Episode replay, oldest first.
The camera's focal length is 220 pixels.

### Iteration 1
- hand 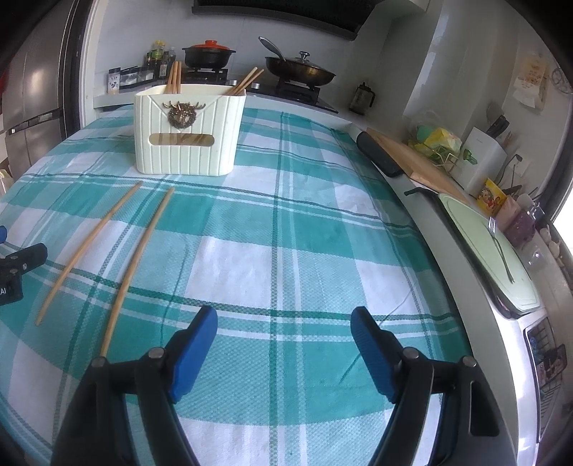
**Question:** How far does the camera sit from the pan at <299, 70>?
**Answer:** roughly 649 mm

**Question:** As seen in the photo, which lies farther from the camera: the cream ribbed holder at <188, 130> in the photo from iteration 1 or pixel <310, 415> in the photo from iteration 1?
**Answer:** the cream ribbed holder at <188, 130> in the photo from iteration 1

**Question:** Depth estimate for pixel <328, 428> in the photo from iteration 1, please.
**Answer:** roughly 121 mm


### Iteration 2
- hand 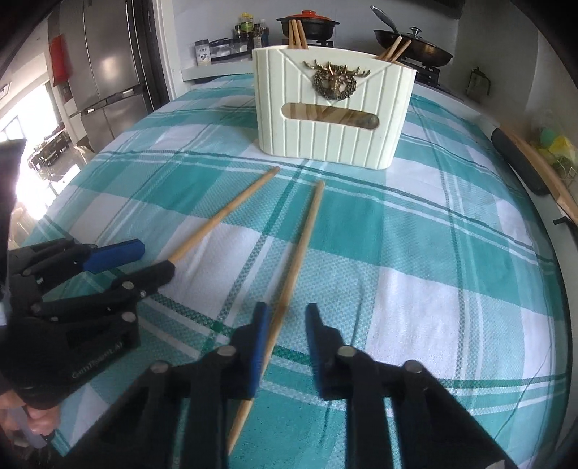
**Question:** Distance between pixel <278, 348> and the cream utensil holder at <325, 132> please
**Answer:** roughly 198 mm

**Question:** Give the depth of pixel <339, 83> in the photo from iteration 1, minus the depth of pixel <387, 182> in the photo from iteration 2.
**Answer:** 754 mm

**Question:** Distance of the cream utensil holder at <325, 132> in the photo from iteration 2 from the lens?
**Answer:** roughly 200 mm

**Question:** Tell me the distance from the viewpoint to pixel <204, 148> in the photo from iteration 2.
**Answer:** roughly 255 mm

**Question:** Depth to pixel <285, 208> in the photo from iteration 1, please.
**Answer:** roughly 291 mm

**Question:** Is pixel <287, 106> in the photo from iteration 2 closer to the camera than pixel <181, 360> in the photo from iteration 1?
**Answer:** no

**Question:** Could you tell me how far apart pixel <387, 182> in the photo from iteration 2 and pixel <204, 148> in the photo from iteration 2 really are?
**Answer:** roughly 228 mm

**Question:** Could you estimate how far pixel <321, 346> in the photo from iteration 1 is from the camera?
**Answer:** roughly 171 mm

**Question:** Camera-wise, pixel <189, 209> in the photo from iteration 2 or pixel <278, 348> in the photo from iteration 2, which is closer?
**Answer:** pixel <278, 348> in the photo from iteration 2

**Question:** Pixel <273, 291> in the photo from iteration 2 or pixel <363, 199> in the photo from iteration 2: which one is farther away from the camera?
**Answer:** pixel <363, 199> in the photo from iteration 2

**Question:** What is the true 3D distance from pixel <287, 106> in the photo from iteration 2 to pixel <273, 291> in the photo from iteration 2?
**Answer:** roughly 172 mm

